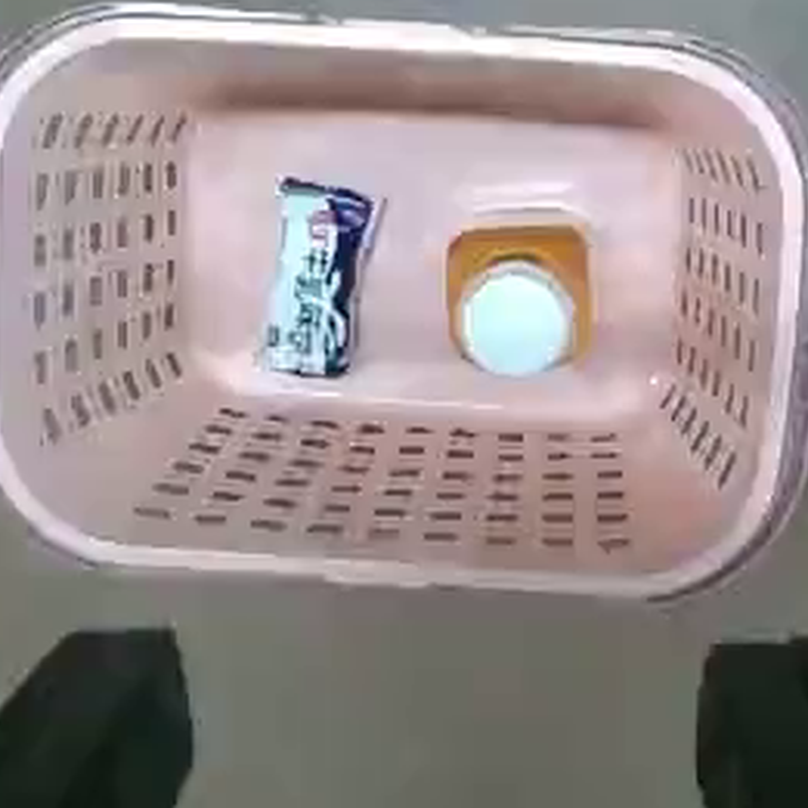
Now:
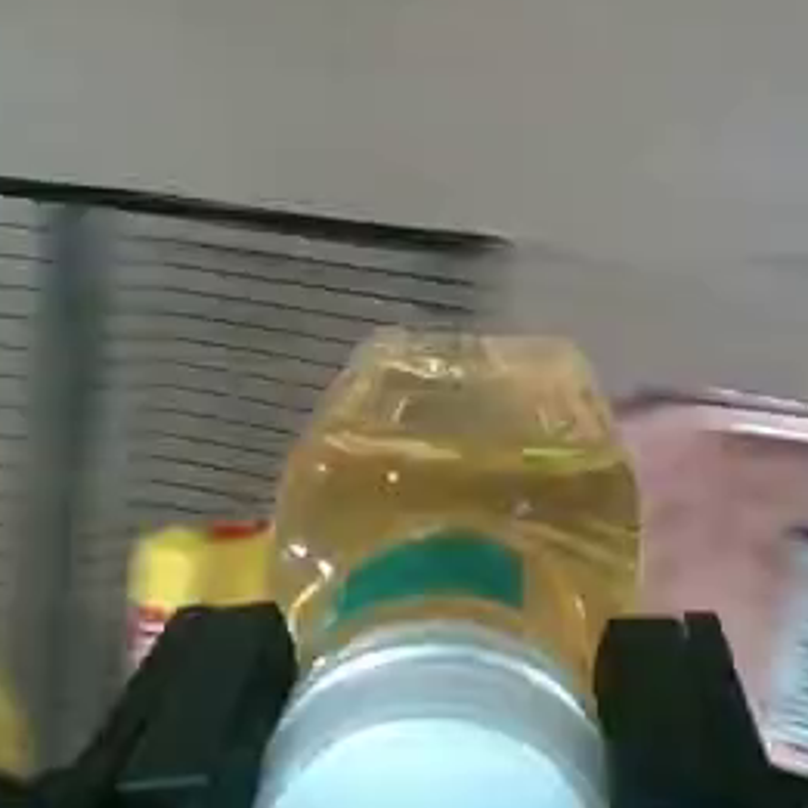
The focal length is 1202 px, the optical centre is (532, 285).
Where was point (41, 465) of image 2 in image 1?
out of view
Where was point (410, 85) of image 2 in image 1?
out of view
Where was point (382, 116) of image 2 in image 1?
out of view
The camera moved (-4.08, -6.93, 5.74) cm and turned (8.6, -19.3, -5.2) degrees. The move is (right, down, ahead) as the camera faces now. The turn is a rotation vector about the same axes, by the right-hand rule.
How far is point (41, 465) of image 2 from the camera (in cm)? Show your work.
In image 1: out of view, so can't triangulate
Depth: about 66.5 cm
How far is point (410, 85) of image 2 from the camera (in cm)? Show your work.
In image 1: out of view, so can't triangulate
Depth: about 59.2 cm
